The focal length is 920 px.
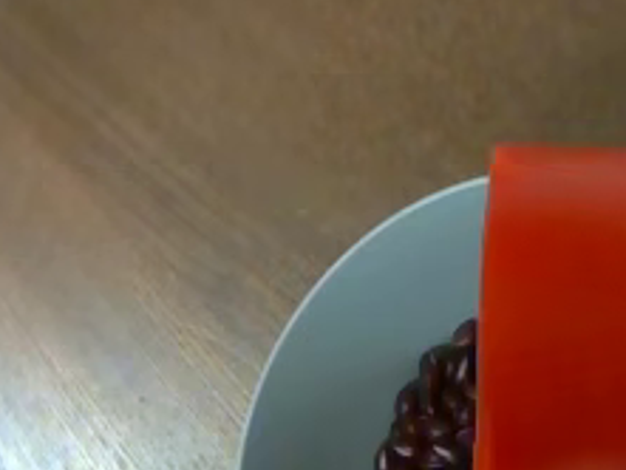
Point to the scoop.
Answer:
(587, 355)

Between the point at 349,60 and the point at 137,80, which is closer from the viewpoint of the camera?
the point at 349,60

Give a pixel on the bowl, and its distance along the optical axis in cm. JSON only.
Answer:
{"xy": [321, 414], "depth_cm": 20.9}

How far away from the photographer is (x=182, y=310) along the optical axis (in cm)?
35.0

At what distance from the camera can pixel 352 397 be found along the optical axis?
0.699ft

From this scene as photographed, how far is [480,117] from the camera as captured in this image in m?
0.308

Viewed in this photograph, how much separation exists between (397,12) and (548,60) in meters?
0.070

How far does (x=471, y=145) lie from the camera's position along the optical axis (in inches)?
12.01

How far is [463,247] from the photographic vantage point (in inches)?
8.12

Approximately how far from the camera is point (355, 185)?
1.073 feet

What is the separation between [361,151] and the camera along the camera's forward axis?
332mm

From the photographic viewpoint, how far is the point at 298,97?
36.0 cm

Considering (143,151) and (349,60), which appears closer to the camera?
(349,60)

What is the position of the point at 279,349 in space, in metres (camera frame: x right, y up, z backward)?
(-0.007, -0.025, -0.204)

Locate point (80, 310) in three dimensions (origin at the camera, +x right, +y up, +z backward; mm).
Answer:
(-89, -30, -382)

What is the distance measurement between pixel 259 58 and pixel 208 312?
10.6 centimetres

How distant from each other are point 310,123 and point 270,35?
0.169 feet

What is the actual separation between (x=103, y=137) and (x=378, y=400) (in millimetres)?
238

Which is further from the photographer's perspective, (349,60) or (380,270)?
(349,60)
